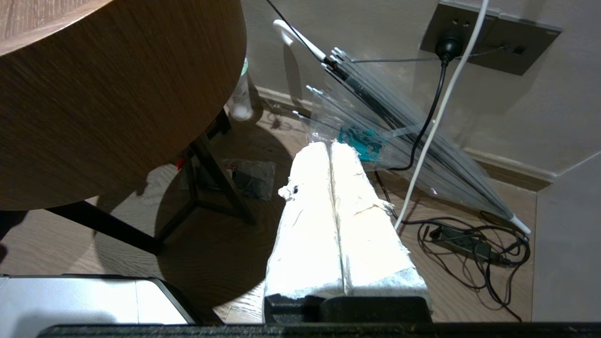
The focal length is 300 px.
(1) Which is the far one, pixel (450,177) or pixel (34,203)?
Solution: Pixel (450,177) is more distant.
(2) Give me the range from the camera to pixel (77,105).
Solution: I'd say 20.4 centimetres.
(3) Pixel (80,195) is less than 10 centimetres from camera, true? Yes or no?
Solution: no
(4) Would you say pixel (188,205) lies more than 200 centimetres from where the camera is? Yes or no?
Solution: no
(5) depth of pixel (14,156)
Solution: Roughly 21.2 centimetres from the viewpoint.
